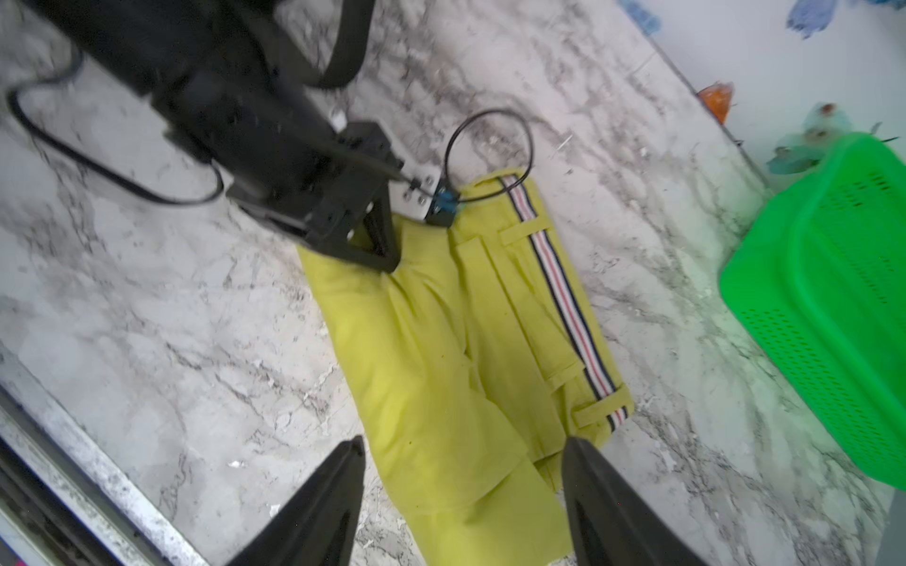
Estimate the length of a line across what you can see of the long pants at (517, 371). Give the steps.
True size: about 22.8 cm
Endpoints: (364, 428), (604, 339)
Size in pixels = sqrt((604 - 364)^2 + (428 - 339)^2) = 256 px
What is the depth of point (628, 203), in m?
0.392
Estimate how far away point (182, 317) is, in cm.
24.6
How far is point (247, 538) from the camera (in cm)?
23.1
